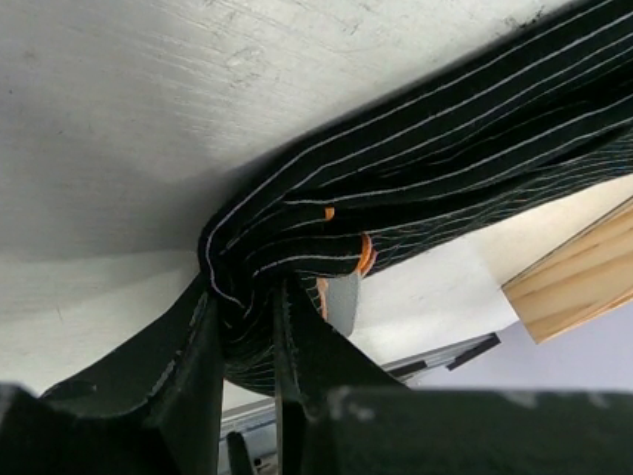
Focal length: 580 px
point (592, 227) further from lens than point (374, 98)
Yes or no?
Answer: yes
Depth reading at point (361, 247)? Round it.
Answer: 14 centimeters
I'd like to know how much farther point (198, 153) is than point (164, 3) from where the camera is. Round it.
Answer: 4 centimeters
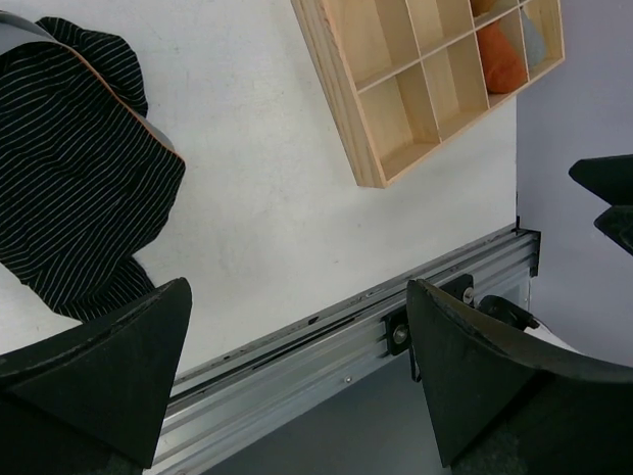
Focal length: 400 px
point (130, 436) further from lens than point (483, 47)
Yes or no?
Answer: no
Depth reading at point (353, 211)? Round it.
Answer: 52 centimeters
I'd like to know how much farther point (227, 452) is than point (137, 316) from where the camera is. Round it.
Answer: 37 centimeters
